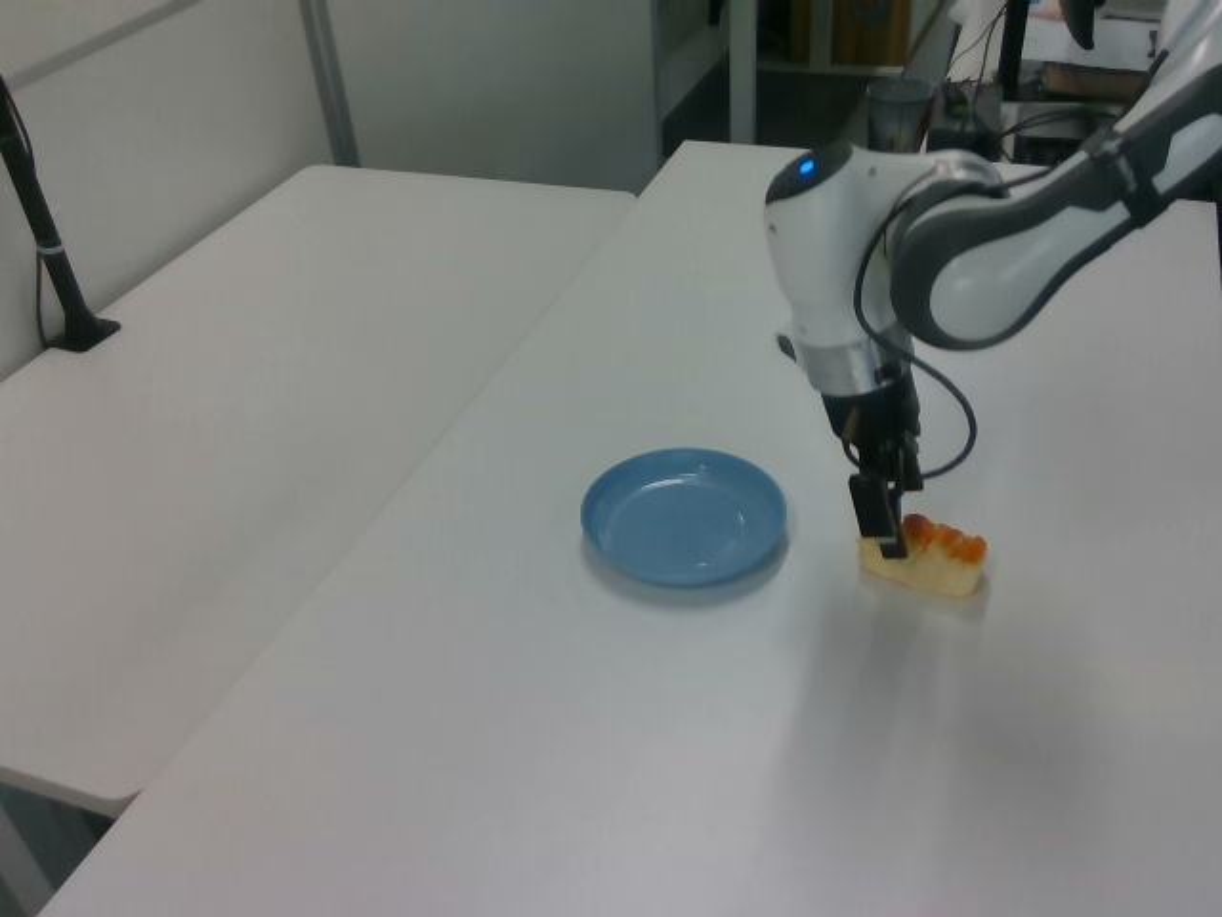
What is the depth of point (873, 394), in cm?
92.9
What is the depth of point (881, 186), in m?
0.843
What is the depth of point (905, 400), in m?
0.936
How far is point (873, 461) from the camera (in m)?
0.960
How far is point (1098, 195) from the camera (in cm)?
74.4
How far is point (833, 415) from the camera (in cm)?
95.5
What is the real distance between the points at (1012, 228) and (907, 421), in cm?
22.4
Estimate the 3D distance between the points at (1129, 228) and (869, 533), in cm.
31.9
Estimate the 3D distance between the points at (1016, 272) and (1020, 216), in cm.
3.5
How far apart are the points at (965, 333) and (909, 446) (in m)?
0.238
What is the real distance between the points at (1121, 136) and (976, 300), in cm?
13.3
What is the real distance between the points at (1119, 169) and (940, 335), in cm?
15.0
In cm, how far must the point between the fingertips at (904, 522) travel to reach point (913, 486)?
4.4
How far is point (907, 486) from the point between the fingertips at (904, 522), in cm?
4.4
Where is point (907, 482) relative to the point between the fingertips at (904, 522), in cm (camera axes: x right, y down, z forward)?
1.0, -3.5, 2.6
